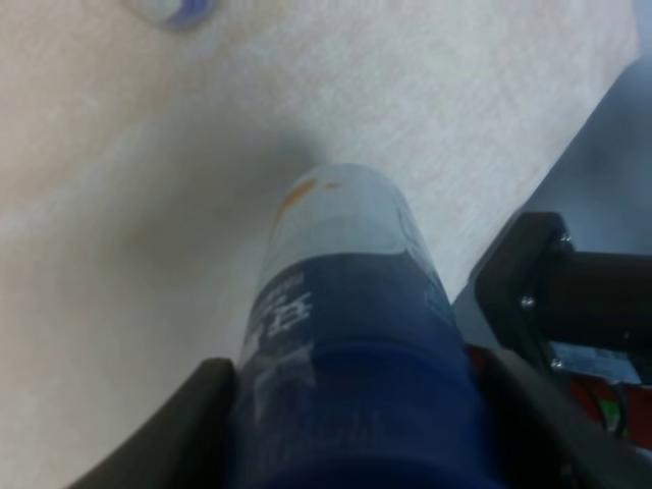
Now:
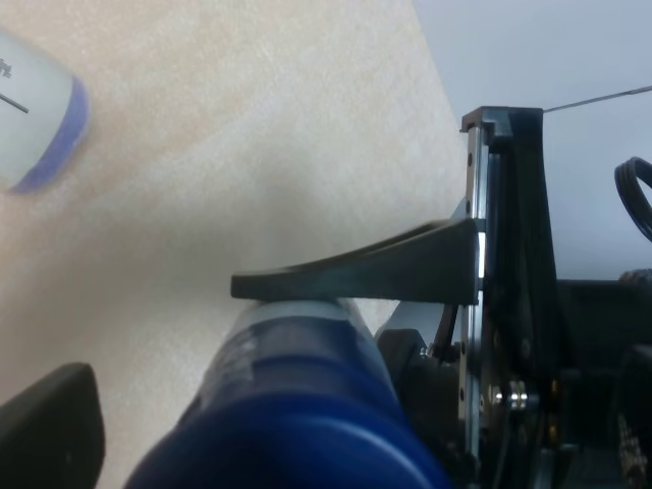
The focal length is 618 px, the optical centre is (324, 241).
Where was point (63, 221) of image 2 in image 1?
[207, 73]
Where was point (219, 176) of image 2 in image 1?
[359, 34]
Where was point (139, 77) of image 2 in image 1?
out of view
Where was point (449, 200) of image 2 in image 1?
[604, 75]
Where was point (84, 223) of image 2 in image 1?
[226, 76]
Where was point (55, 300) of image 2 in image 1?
[200, 153]
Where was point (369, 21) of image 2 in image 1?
out of view
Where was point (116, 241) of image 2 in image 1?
[256, 98]
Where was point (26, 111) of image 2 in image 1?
out of view
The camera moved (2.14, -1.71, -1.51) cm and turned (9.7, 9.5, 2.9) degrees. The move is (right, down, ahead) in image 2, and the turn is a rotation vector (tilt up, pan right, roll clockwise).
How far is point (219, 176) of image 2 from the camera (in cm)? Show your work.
In image 1: (359, 34)
Lens distortion: small
Without the rotation = (359, 34) rotated by (-9.7, -9.5, -2.9) degrees = (249, 146)
Parallax in x = 249 - 219 = 30 px
Pixels from centre = 249 - 324 = -75 px
Depth = (focal length * move right - pixels from centre * move ahead) / parallax = (618 * 2.14 - (-75) * (-1.51)) / 30 = (1322.52 - 113.25) / 30 = 1209.27 / 30 = 40.3 cm
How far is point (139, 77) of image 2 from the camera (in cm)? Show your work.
In image 1: out of view, so can't triangulate
Depth ≈ 36.8 cm
